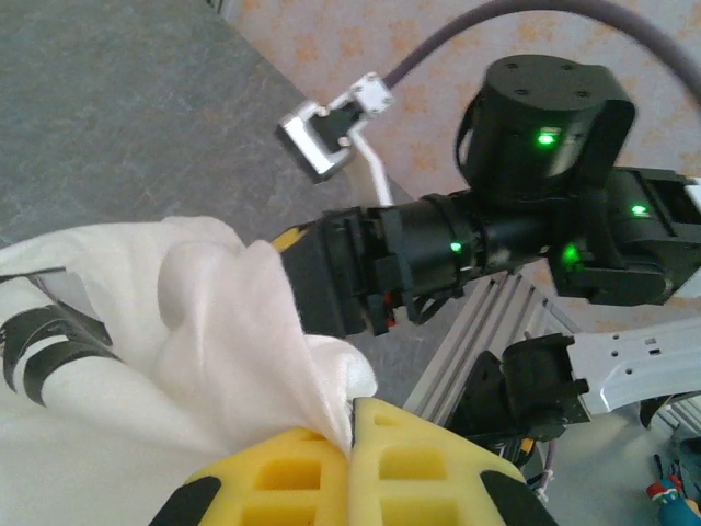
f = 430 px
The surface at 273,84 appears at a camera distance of 69.7 centimeters.
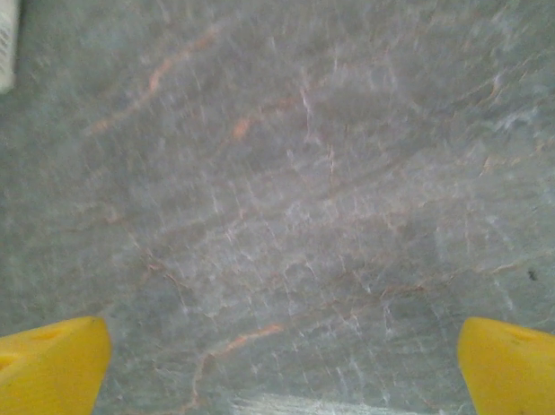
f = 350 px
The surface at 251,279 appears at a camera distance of 28.8 centimeters.
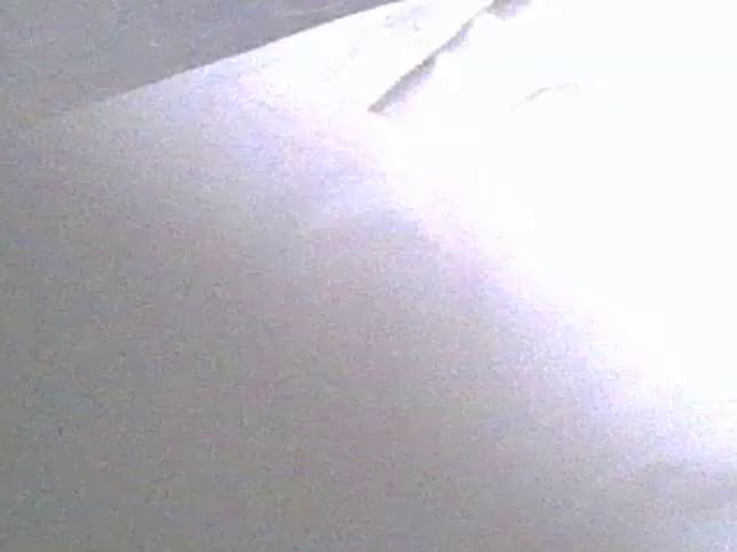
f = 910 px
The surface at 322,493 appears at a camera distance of 21.7 centimeters.
